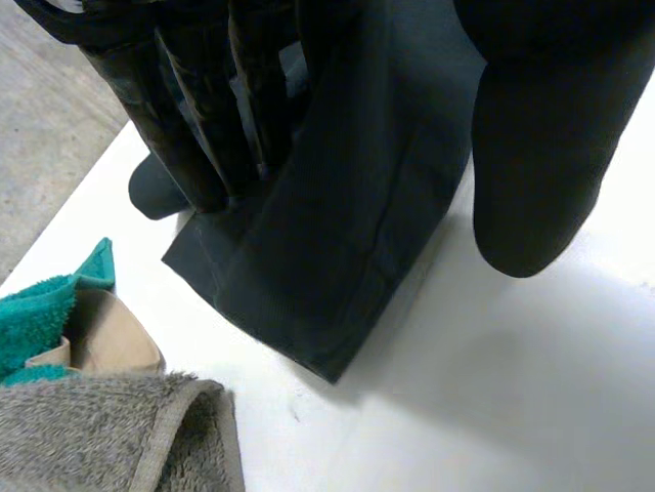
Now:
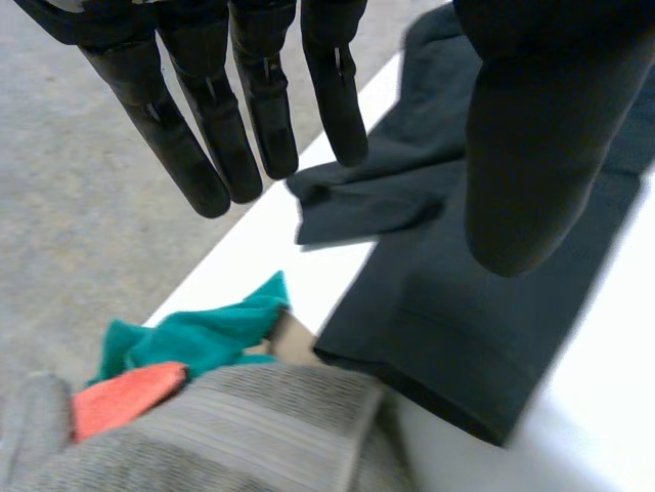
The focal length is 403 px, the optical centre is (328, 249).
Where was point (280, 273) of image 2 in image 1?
[106, 241]
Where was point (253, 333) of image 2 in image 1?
[37, 334]
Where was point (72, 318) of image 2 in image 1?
out of view
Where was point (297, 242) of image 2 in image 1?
[132, 198]
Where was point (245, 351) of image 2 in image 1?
[27, 362]
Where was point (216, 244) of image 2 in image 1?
[50, 221]
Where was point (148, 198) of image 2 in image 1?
out of view
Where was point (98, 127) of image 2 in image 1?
out of view
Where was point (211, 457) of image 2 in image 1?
out of view
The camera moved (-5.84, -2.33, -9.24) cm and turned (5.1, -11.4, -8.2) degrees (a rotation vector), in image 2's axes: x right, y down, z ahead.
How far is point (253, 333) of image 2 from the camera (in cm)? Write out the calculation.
Same point in image 1: (37, 334)
Lens distortion: small
Without the rotation = (37, 334) rotated by (-5.1, 11.4, 8.2) degrees = (131, 327)
Disparity in x = 131 - 253 = -122 px
Pixels from centre = 131 - 328 = -197 px
Depth = (focal length · move right - pixels from centre · move ahead) / disparity = (403 · (-5.84) - (-197) · (-9.24)) / (-122) = (-2353.52 - 1820.28) / (-122) = -4173.8 / (-122) = 34.2 cm
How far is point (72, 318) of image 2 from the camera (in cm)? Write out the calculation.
Same point in image 1: out of view, so can't triangulate
Estimated depth ≈ 59.2 cm
